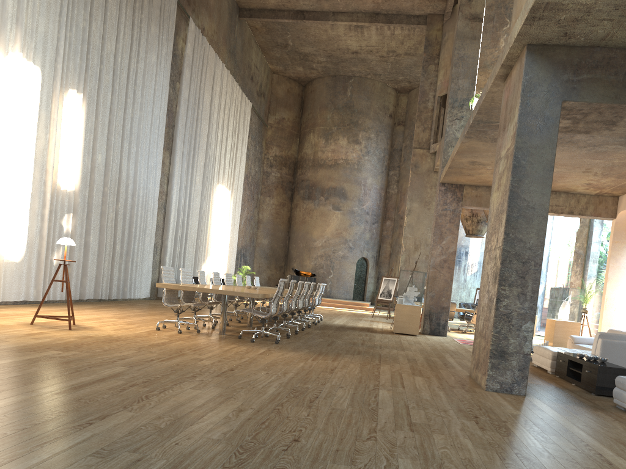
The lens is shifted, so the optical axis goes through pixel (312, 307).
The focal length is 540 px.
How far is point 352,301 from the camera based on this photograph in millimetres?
25929

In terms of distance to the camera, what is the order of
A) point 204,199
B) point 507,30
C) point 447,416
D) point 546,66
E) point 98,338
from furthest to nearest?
point 204,199 > point 507,30 > point 98,338 > point 546,66 > point 447,416

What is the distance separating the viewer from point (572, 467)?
3.44 metres

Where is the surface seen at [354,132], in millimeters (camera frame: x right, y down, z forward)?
(2113, -8834, 27113)

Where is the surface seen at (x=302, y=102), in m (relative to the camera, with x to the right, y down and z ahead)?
(-0.55, -11.12, 29.15)

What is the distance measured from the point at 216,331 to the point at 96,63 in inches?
276

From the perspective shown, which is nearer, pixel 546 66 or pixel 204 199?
pixel 546 66

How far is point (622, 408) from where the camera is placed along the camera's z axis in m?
5.75

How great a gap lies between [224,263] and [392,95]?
1342 centimetres

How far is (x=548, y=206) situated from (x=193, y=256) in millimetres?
14633

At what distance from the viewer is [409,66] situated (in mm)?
25179

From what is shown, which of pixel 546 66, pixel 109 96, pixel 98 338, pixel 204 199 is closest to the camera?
pixel 546 66

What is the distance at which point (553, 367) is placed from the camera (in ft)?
26.8

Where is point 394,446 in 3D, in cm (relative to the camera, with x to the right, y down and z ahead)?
(53, 91, 349)

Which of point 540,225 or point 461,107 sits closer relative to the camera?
point 540,225

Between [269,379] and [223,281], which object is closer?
[269,379]

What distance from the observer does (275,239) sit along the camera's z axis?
28.6 meters

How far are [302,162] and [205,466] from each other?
26.9 metres

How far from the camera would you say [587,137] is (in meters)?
8.83

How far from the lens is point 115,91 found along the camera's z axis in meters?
12.5

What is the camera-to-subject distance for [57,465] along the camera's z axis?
8.50 ft

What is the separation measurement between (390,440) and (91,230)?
34.4ft

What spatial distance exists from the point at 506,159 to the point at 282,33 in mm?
19979
